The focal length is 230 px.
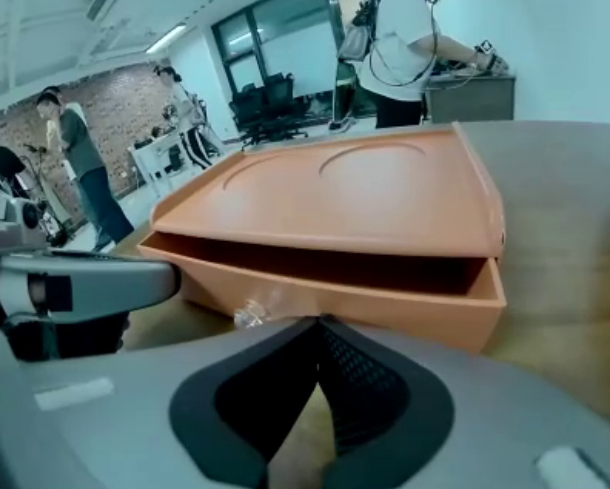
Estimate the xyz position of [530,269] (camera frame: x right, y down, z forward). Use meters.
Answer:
(0.168, 0.025, 0.133)

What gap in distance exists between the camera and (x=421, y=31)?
0.719 m

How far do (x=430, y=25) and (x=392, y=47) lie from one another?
224 millimetres

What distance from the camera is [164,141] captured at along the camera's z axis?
2713mm

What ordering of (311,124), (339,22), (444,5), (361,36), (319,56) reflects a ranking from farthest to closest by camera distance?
(311,124), (319,56), (339,22), (444,5), (361,36)

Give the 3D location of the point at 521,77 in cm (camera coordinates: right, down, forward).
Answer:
(101.2, -74.1, 64.9)

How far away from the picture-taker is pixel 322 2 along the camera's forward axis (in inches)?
96.75

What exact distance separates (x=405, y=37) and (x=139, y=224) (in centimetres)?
334.5

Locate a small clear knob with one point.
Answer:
[248,312]

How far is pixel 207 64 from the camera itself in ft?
11.931

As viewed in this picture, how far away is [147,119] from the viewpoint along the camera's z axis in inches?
158.51

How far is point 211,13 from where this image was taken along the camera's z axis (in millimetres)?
2876

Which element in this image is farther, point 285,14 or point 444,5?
point 285,14

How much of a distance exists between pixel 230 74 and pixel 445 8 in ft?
13.127

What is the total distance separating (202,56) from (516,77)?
5.153 meters

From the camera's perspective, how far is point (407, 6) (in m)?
0.685

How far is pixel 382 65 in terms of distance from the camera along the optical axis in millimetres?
963

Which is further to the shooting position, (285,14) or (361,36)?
(285,14)
